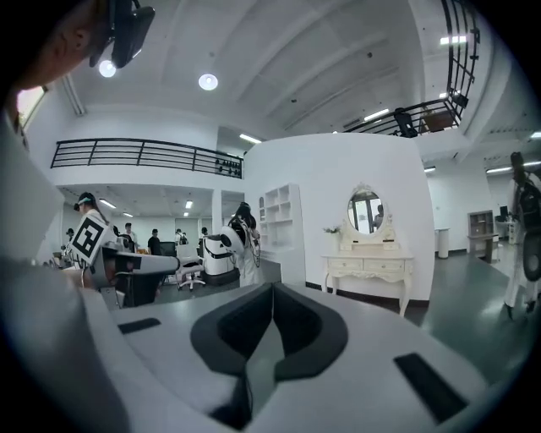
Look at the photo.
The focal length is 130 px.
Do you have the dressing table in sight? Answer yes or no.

yes

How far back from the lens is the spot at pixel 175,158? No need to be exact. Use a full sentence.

In this image, the depth of the spot at pixel 175,158 is roughly 3.0m.

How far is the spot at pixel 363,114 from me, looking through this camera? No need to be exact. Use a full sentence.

The z-distance from the camera to the spot at pixel 363,114 is 4.1m.

